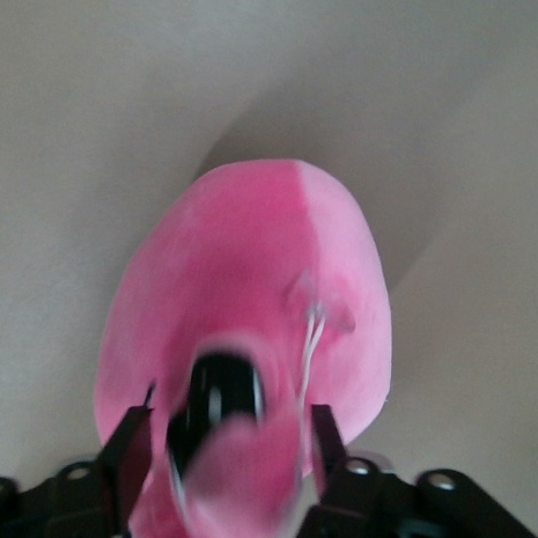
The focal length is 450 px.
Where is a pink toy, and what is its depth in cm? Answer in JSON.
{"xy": [250, 307], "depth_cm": 17.1}
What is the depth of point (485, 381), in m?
0.35
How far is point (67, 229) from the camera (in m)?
0.28
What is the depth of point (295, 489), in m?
0.16
